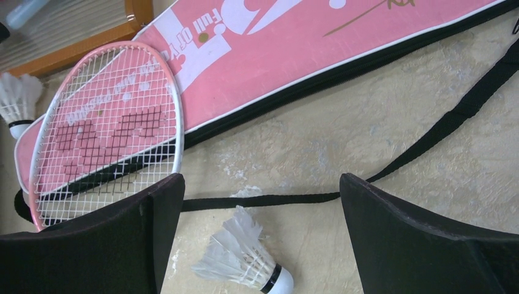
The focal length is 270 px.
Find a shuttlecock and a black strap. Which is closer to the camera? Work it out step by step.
Shuttlecock: pixel (20, 90), depth ≈ 32.4 cm
Black strap: pixel (470, 103), depth ≈ 22.2 cm
Compare the depths: 22.2 < 32.4
Closer: black strap
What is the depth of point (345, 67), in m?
0.236
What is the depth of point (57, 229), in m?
0.073
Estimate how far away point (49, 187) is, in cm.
29.6
